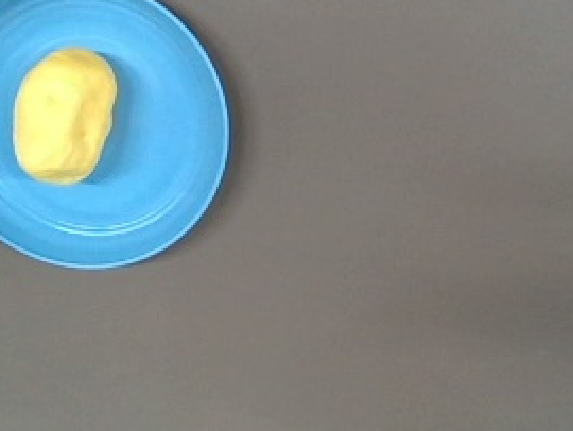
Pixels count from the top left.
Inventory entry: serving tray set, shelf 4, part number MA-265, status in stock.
Of the surface at (153, 5) and the surface at (11, 264), which has the smaller depth?

The surface at (153, 5), I think.

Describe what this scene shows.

A round blue plate sits in the upper left, partly cut off by the edge of the photo, with a lumpy yellow object that looks like a potato on it. The rest of the view is a plain, empty grey-brown surface.

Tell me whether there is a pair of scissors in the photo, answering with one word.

No

Find the distance between the plate at (175, 134) and the camera. (in meters)

Close to 0.567 m.

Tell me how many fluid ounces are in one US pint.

There are 16 US fluid ounces in one US pint.

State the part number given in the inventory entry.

The part number is MA-265.

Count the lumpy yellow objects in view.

Just one.

